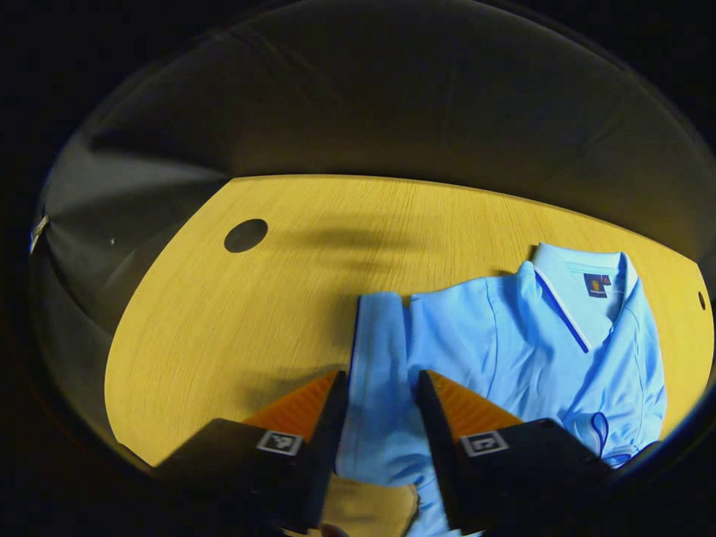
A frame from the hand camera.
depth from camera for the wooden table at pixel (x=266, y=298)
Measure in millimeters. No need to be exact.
~183 millimetres.
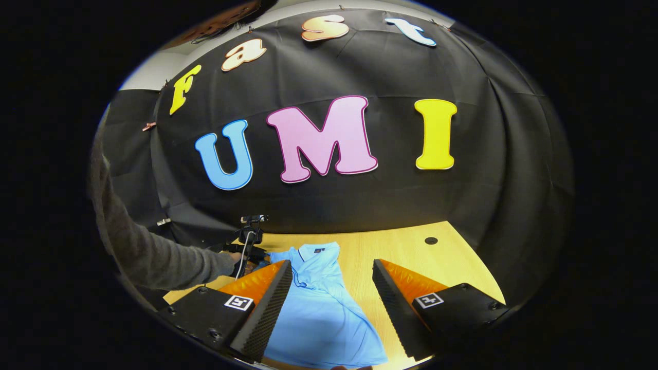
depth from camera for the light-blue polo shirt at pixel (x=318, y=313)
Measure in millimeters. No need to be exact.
~339 millimetres.
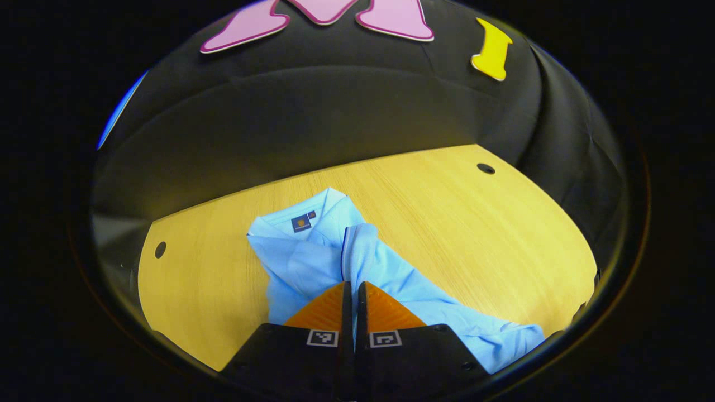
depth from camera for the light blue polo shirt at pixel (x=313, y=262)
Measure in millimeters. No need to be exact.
~199 millimetres.
